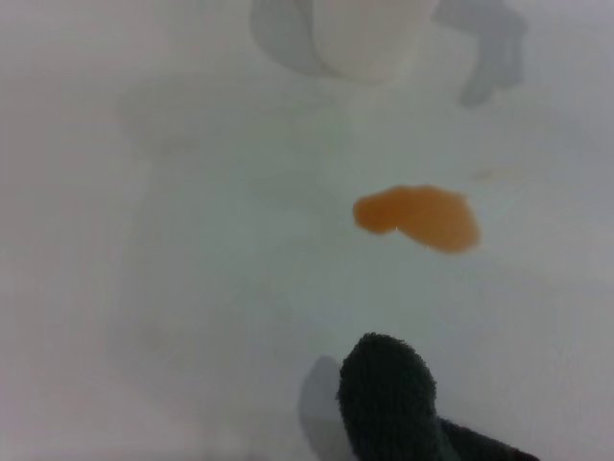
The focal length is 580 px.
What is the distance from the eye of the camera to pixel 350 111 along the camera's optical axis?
0.282 meters

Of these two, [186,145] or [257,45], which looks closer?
[186,145]

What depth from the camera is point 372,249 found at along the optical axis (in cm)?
24.8

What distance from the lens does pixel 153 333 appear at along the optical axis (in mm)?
220

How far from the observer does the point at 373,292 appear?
0.781 ft

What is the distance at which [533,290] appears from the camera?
0.809 feet

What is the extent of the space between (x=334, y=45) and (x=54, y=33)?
135 mm

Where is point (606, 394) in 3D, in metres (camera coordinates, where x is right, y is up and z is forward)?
(0.118, -0.062, 0.228)

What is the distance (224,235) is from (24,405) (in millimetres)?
95

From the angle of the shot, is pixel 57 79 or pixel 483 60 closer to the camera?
pixel 57 79

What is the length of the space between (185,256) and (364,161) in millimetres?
93

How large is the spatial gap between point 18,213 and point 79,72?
0.077 meters

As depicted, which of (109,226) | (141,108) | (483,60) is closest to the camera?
(109,226)

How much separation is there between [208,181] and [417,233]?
0.307 ft

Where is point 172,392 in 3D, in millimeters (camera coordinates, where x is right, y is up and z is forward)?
(-46, -57, 211)

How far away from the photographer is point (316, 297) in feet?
0.768

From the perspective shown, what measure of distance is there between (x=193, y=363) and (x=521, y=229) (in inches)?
6.01

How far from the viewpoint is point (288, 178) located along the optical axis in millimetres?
260

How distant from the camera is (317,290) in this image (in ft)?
0.773

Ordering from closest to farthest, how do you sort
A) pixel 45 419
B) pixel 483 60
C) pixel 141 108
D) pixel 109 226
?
pixel 45 419 < pixel 109 226 < pixel 141 108 < pixel 483 60

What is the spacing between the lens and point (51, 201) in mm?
241

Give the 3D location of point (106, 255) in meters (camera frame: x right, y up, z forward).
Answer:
(-0.077, -0.009, 0.233)

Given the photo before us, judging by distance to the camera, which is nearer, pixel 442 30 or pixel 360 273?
pixel 360 273
